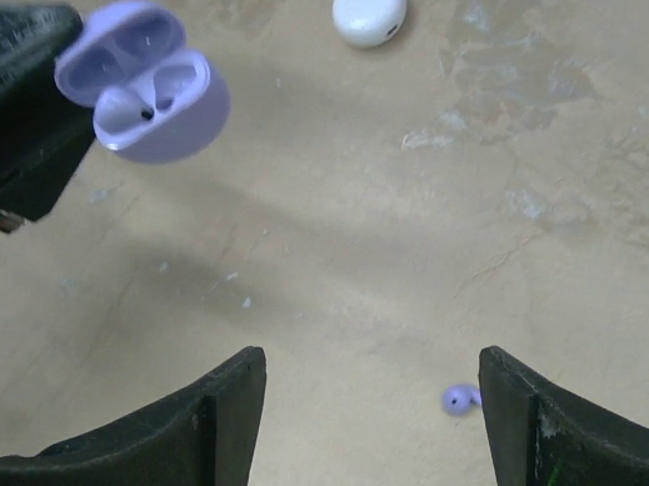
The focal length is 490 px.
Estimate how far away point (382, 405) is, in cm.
28.5
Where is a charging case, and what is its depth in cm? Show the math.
Pixel: (130, 48)
Edges: (94, 122), (189, 48)
Size in pixels = √((189 - 94)² + (122 - 48)²) = 120 px
Actual size ≈ 4.3 cm
Depth = focal length · actual size / size in pixels = 490 · 4.3 / 120 = 17.6 cm
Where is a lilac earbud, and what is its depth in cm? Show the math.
Pixel: (460, 397)
Edges: (461, 384), (461, 415)
Size in pixels = 415 - 384 = 31 px
Actual size ≈ 1.7 cm
Depth = focal length · actual size / size in pixels = 490 · 1.7 / 31 = 26.9 cm
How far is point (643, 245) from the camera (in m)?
0.265
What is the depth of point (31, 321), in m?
0.360
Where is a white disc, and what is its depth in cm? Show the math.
Pixel: (365, 23)
Edges: (334, 23), (402, 23)
Size in pixels = 402 - 334 = 68 px
Actual size ≈ 4.5 cm
Depth = focal length · actual size / size in pixels = 490 · 4.5 / 68 = 32.4 cm
